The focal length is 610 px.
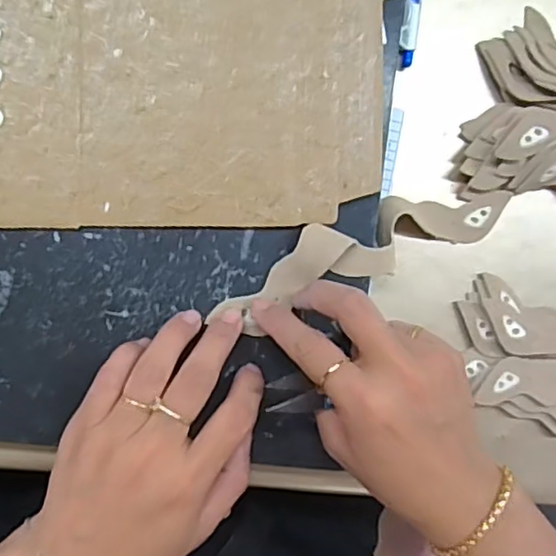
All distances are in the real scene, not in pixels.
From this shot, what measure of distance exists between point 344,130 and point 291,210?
53 millimetres

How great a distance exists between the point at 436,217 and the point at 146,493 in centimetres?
22.9

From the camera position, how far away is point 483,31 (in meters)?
0.382

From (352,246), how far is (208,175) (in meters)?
0.087

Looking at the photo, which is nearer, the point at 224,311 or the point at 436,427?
the point at 436,427

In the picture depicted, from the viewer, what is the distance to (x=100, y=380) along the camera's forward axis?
298 millimetres

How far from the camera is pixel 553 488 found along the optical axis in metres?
0.394

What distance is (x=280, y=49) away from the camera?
0.328 m

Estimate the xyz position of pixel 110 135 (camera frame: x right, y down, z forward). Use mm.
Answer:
(-88, -74, 316)

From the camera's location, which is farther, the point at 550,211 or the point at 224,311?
the point at 550,211

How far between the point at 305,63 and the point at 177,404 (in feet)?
0.629

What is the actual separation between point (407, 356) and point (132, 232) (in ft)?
0.510

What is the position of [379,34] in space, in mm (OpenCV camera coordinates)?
(56, -134, 336)

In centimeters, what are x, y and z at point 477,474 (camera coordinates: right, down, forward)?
(9.8, 9.7, 31.0)

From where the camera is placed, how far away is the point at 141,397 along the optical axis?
11.39 inches

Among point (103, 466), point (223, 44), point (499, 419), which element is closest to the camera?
point (103, 466)

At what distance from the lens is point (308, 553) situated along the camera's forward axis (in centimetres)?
41.4

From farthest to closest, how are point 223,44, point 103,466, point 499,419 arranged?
1. point 499,419
2. point 223,44
3. point 103,466

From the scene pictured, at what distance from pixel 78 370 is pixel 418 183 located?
0.226m

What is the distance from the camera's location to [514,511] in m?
0.307

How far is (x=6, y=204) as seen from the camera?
0.308 metres

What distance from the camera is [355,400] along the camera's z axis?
288mm

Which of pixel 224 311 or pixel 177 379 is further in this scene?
pixel 224 311
